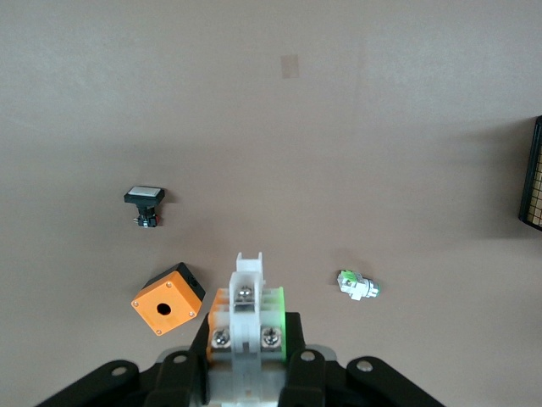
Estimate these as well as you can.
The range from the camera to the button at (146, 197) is 481 mm.
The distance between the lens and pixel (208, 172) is 497 mm.
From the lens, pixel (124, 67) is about 455 mm away.
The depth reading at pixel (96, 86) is 463 mm.
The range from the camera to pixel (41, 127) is 483 mm.
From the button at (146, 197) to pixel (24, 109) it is 221 mm.
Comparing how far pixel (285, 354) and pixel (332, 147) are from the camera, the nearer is pixel (285, 354).
